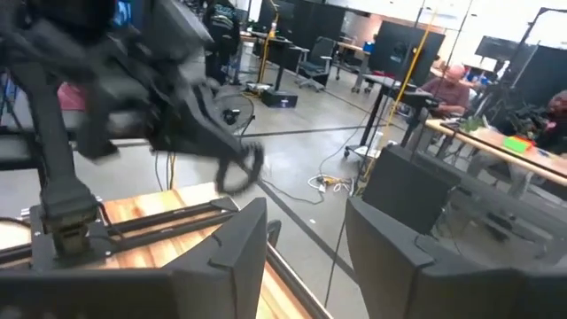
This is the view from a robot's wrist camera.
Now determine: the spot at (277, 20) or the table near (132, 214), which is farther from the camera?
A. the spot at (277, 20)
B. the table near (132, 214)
A
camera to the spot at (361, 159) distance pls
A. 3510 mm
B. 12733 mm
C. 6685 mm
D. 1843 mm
A
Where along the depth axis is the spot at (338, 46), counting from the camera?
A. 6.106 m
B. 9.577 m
A
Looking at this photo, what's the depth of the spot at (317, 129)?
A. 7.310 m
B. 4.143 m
B
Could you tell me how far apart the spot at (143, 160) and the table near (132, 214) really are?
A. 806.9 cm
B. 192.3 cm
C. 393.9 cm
B
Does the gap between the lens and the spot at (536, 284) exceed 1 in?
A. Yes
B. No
A
